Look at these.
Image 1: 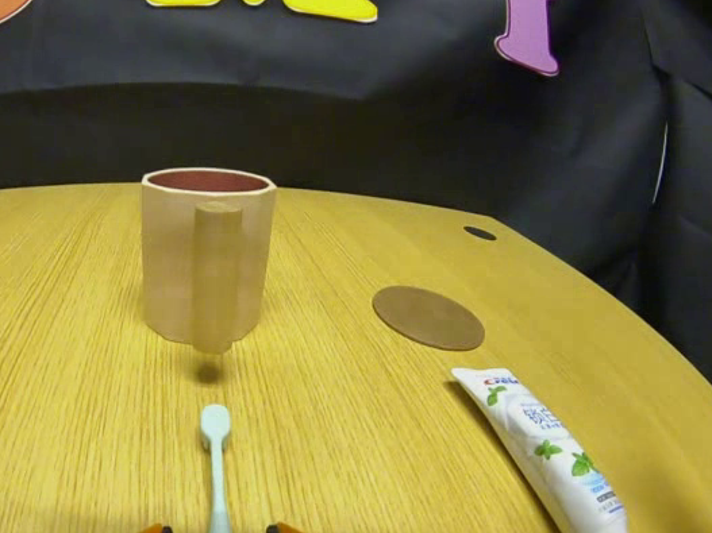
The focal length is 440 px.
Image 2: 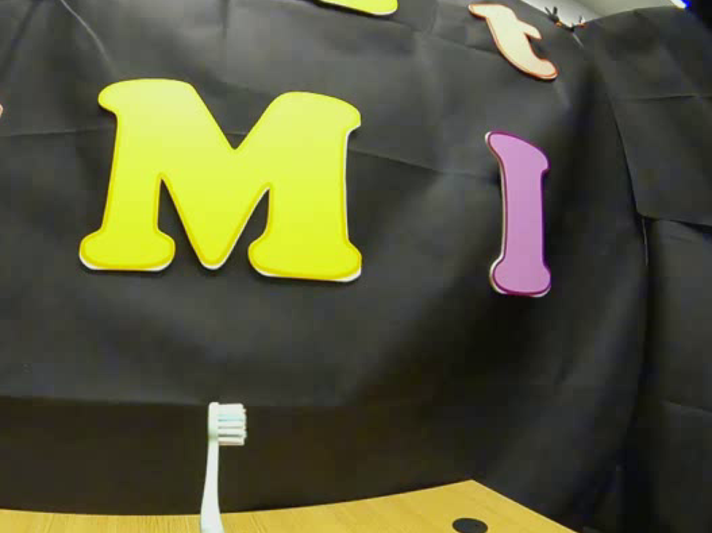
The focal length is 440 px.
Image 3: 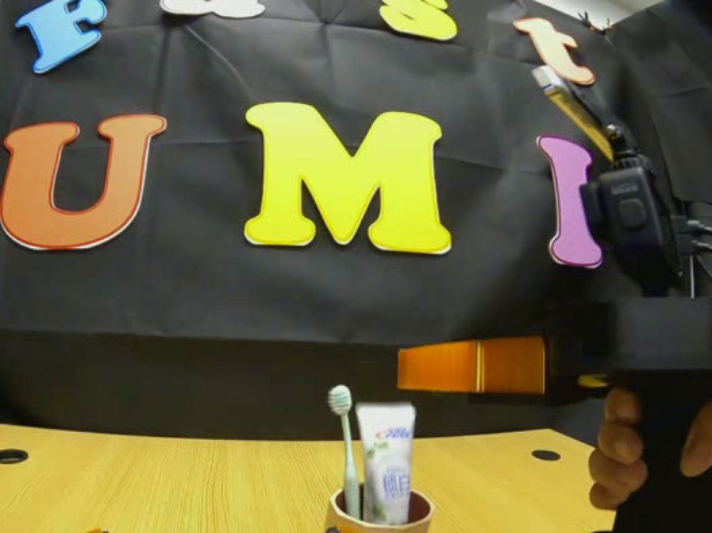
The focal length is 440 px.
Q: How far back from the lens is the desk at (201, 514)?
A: about 31.5 cm
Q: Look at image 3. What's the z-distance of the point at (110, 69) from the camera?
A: about 64.4 cm
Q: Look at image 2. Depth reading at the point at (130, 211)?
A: about 42.8 cm
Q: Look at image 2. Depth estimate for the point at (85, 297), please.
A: about 38.4 cm
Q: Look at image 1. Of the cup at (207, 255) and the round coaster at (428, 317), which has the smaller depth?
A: the cup
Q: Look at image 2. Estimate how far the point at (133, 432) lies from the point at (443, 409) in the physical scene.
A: about 41.3 cm
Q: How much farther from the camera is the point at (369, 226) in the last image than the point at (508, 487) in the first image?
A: 50.2 cm
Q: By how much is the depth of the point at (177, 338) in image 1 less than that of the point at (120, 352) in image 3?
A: 31.3 cm
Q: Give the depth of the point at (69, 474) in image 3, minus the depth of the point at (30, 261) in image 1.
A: 5.5 cm
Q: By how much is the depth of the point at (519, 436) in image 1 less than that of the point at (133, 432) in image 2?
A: 17.4 cm
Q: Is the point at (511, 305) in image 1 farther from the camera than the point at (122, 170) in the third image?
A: no
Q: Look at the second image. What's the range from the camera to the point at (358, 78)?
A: about 62.7 cm
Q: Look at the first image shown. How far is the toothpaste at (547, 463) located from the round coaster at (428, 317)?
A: about 16.1 cm
